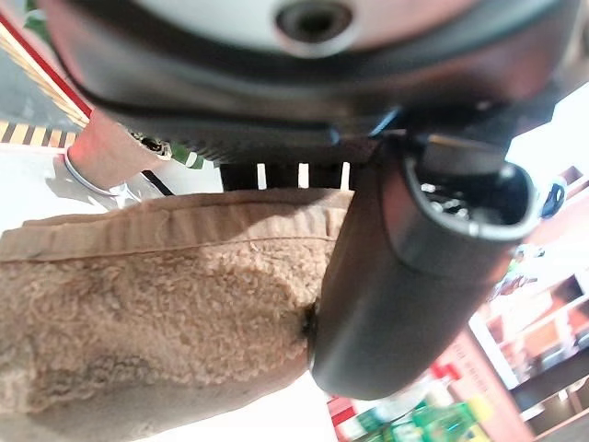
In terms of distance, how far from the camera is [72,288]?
0.312ft

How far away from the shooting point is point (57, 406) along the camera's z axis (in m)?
0.088

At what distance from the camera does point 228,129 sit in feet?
0.197

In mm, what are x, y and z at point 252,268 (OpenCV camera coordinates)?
(-19, 12, 95)

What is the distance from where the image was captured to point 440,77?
0.046 meters

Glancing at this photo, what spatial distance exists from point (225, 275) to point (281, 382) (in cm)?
4.4

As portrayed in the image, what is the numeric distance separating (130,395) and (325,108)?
11.1cm

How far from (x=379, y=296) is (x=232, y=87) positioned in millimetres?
52

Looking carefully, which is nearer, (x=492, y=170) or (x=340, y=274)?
(x=492, y=170)

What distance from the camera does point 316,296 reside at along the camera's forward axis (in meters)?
0.092

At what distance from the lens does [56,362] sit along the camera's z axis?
0.090m

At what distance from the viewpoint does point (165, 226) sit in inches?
3.85

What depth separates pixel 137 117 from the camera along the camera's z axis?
0.188 ft

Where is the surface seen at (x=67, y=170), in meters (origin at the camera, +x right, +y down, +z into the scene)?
(-0.793, -0.207, 0.908)

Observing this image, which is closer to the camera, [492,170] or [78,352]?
[492,170]

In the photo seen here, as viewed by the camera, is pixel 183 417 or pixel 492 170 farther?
pixel 183 417

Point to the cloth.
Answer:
[155,303]

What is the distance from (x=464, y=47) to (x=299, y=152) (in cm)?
4.8
